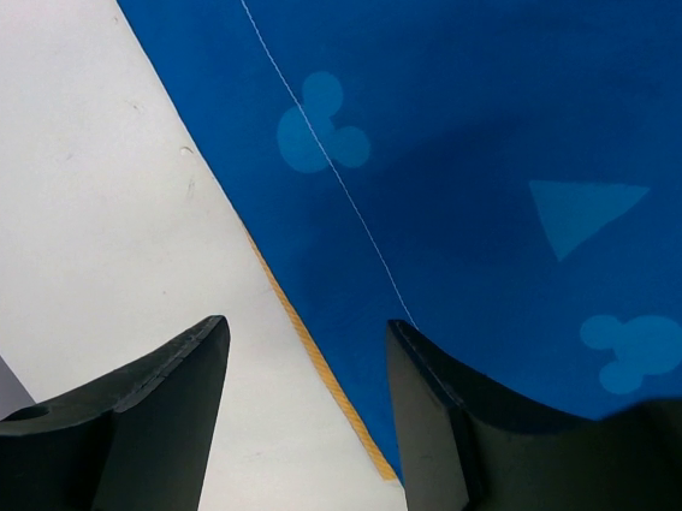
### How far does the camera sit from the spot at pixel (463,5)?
about 14.6 centimeters

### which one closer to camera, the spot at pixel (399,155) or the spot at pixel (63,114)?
the spot at pixel (399,155)

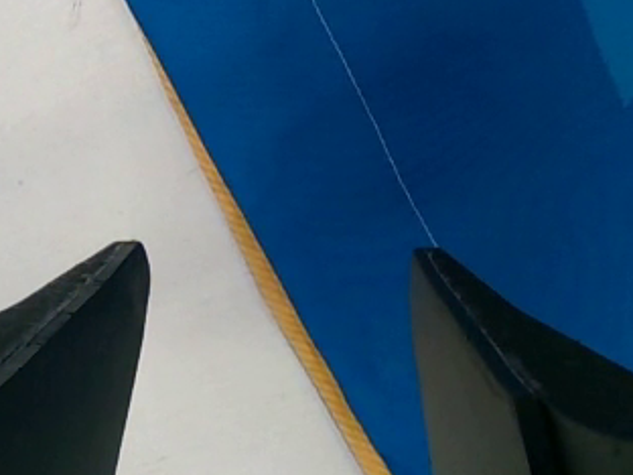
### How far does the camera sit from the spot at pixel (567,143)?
about 20.0 centimeters

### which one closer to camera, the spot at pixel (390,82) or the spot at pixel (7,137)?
the spot at pixel (390,82)

